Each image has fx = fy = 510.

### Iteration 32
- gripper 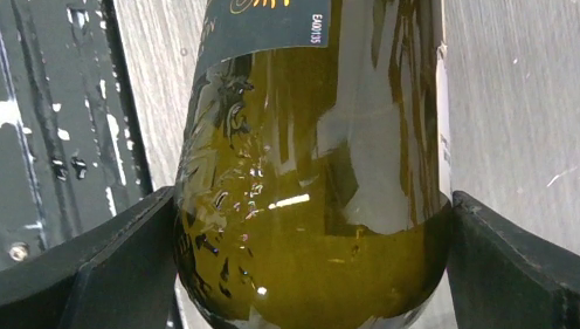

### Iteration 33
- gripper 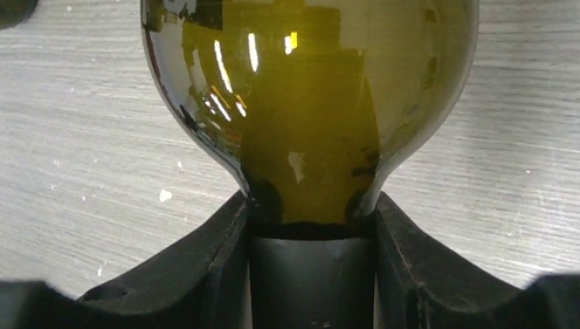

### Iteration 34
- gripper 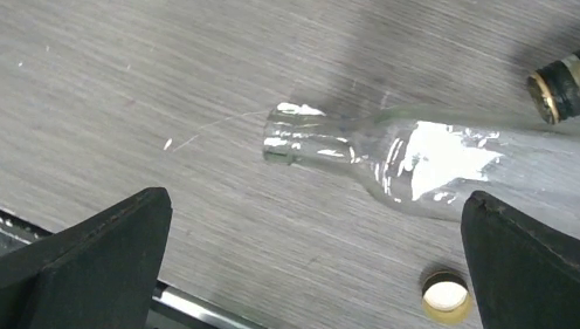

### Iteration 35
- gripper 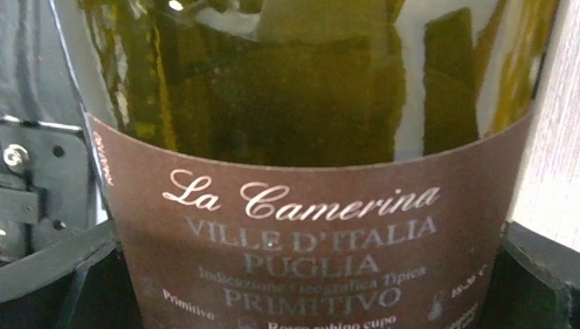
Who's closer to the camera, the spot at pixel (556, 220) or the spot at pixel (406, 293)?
spot at pixel (406, 293)
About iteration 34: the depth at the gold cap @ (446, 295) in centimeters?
30.2
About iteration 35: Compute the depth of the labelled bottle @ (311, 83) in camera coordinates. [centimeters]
5.3
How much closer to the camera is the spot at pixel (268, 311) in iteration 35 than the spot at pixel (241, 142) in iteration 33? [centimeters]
3.1
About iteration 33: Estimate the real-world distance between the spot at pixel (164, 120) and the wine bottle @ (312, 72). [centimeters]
22.9
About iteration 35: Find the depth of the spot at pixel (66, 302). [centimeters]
8.2
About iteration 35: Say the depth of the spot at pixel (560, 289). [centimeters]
7.4
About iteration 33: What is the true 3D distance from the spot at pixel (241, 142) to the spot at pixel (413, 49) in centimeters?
3.6
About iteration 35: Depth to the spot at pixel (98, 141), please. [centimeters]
6.5
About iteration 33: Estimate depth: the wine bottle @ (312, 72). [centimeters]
8.6
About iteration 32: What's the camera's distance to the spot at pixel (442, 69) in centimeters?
13.4
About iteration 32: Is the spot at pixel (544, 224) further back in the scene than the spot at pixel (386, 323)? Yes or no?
Yes.
